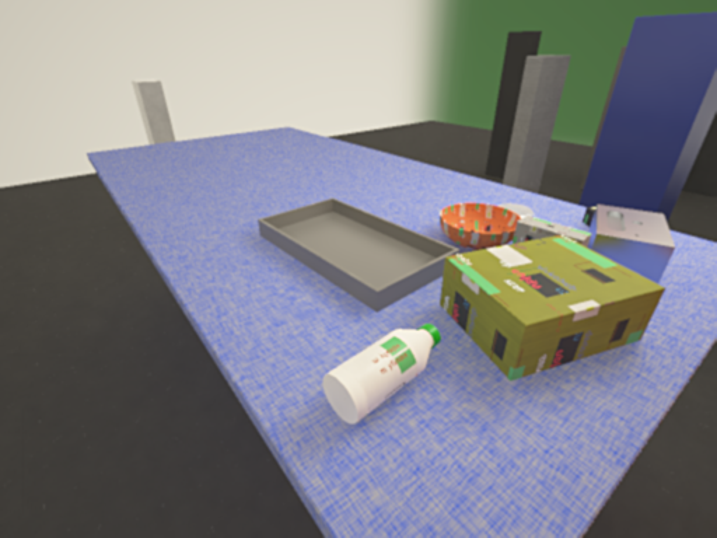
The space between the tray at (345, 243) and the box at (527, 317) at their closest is 2 in.
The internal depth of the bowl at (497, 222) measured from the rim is 2 in.
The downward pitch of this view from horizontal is 30 deg.
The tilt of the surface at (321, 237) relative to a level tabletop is 0 deg.
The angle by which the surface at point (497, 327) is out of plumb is 0 deg.
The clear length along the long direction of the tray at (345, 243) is 14 in.
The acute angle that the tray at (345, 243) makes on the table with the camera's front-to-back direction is 41 deg.
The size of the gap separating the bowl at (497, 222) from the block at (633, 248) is 5 in.
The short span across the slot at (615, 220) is 1 in.
